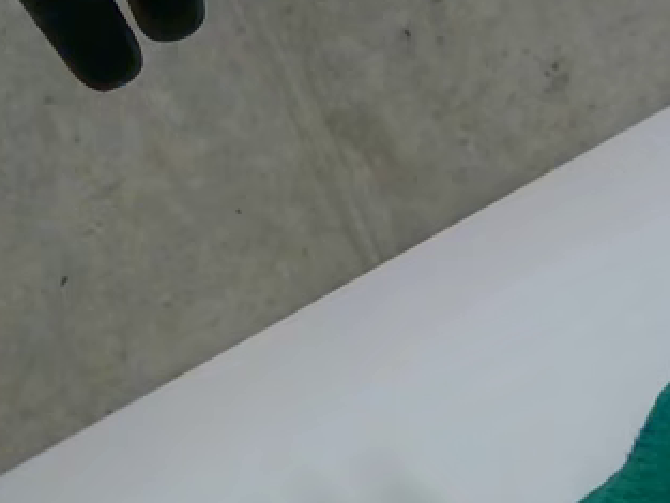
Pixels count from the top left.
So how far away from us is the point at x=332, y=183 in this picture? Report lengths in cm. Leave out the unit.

66

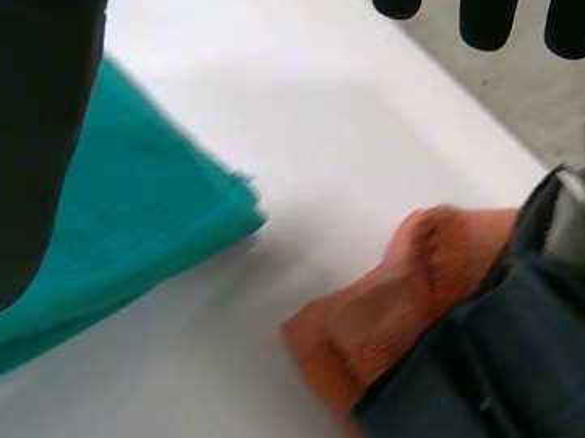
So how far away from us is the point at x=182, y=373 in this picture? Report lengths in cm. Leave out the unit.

21

